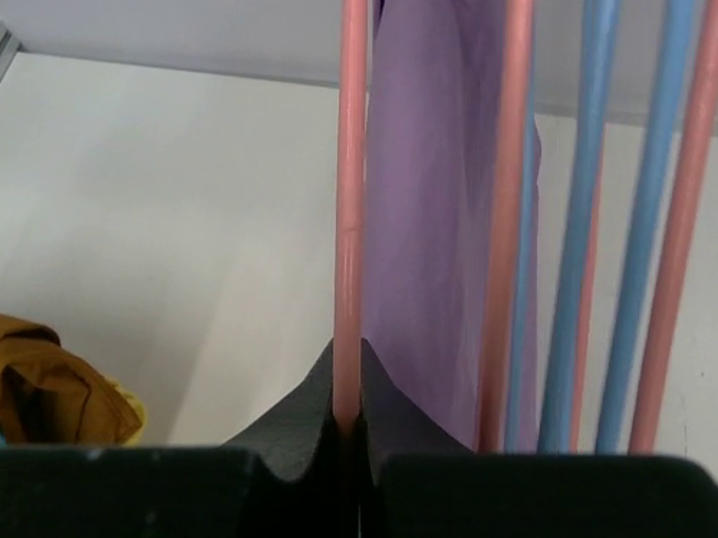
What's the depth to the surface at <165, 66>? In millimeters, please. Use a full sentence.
Along the camera's viewing axis, the surface at <165, 66> is 664 millimeters out.
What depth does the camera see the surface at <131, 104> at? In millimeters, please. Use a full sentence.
From the viewpoint of this photo, the surface at <131, 104> is 642 millimeters away.
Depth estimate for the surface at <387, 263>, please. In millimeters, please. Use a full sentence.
Relative to the camera, the surface at <387, 263> sits at a depth of 183 millimeters.
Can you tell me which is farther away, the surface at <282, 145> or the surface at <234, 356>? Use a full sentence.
Given the surface at <282, 145> and the surface at <234, 356>, the farther one from the lens is the surface at <282, 145>.
